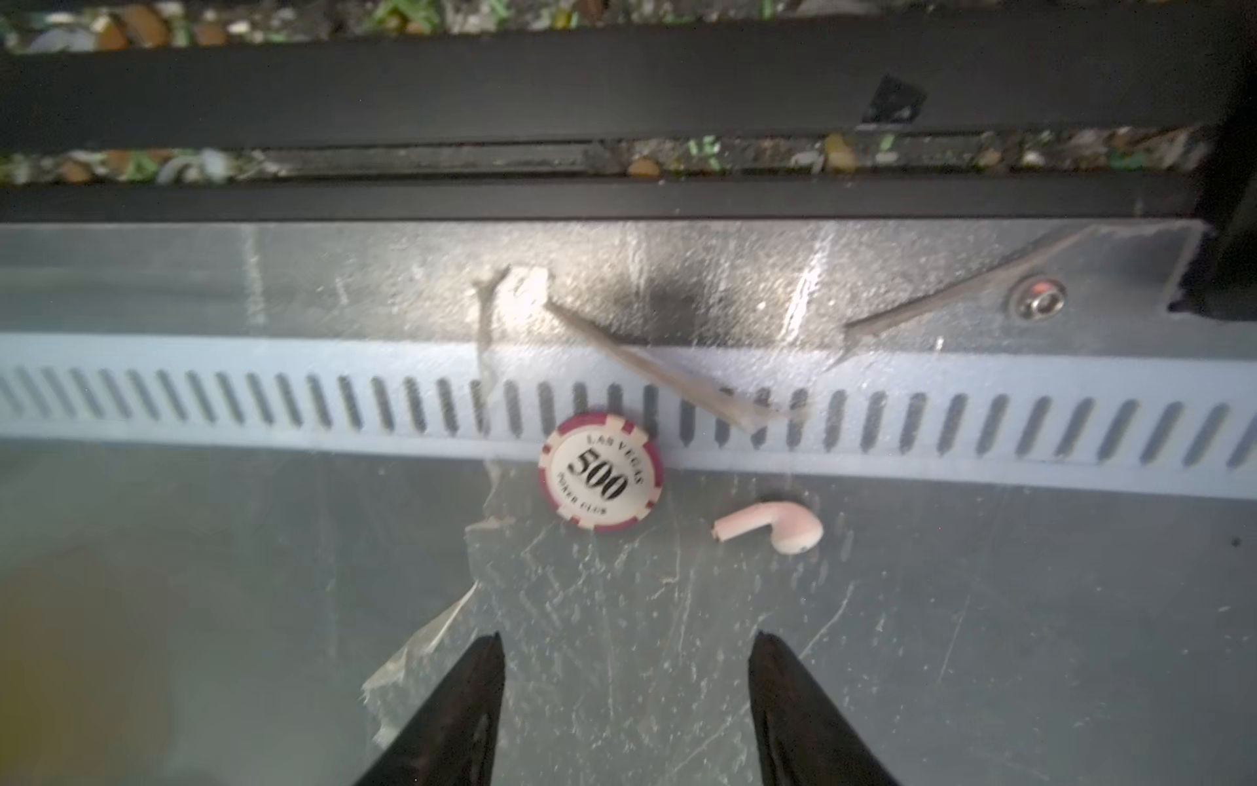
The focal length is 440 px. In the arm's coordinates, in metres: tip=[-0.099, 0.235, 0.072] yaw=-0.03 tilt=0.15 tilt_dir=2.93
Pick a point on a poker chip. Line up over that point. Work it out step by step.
Poker chip: pixel (600, 472)
Going straight down, the gripper lands at: (643, 497)
Gap right in the picture ≈ -0.014 m
Gap up in the picture ≈ 0.009 m
Picture right, in the arm's axes = (cos(yaw), sin(yaw)) = (cos(-0.03), sin(-0.03)) = (1.000, -0.030)
Picture up, in the arm's axes = (-sin(yaw), cos(yaw)) = (0.030, 1.000)
Move = gap right · picture right + gap up · picture up = -0.014 · (1.000, -0.030) + 0.009 · (0.030, 1.000) = (-0.014, 0.009) m
New position = tip + move = (-0.099, 0.235) + (-0.014, 0.009) = (-0.113, 0.244) m
Length of the move = √((-0.014)² + 0.009²) = 0.017 m
Lined up before moving (within 0.02 m)? 0.017 < 0.02, so yes
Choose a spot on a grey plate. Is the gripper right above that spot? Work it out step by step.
Grey plate: pixel (203, 578)
Going straight down, the gripper lands at: (643, 497)
Gap right in the picture ≈ -0.188 m
Gap up in the picture ≈ -0.057 m
Picture right, in the arm's axes = (cos(yaw), sin(yaw)) = (cos(-0.03), sin(-0.03)) = (1.000, -0.030)
Picture up, in the arm's axes = (-sin(yaw), cos(yaw)) = (0.030, 1.000)
Move = gap right · picture right + gap up · picture up = -0.188 · (1.000, -0.030) + (-0.057) · (0.030, 1.000) = (-0.190, -0.051) m
New position = tip + move = (-0.099, 0.235) + (-0.190, -0.051) = (-0.289, 0.184) m
Length of the move = √((-0.190)² + (-0.051)²) = 0.197 m
Lined up (within 0.02 m)? 0.197 ≥ 0.02, so no
